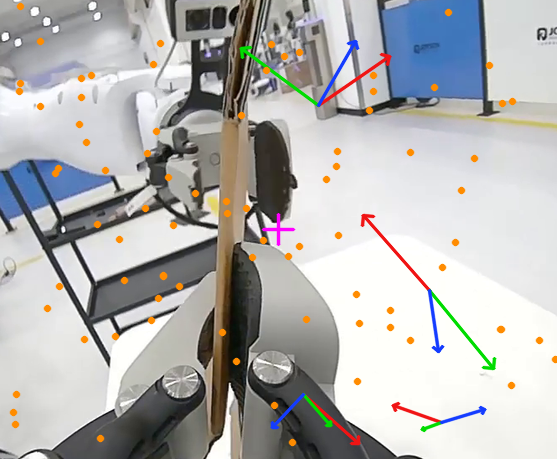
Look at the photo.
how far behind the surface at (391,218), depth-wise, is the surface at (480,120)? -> 1.04 m
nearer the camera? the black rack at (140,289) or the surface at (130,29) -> The black rack at (140,289)
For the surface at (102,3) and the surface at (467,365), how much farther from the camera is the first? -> 5.05 m
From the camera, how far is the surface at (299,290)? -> 0.11 m
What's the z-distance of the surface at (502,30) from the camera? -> 3.21 m
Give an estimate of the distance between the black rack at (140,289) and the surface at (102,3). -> 5.57 m
